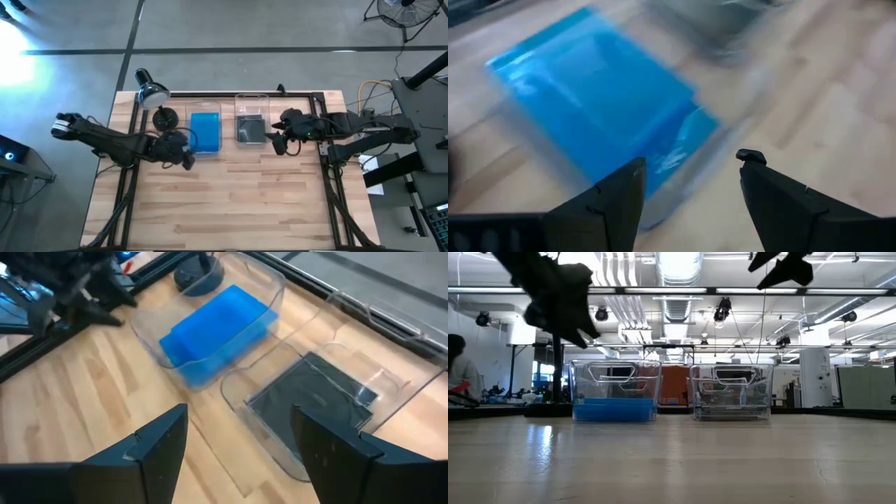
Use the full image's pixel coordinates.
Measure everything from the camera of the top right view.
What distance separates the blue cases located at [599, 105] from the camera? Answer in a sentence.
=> I'd estimate 232 mm.
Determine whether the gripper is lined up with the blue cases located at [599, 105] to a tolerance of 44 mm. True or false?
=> False.
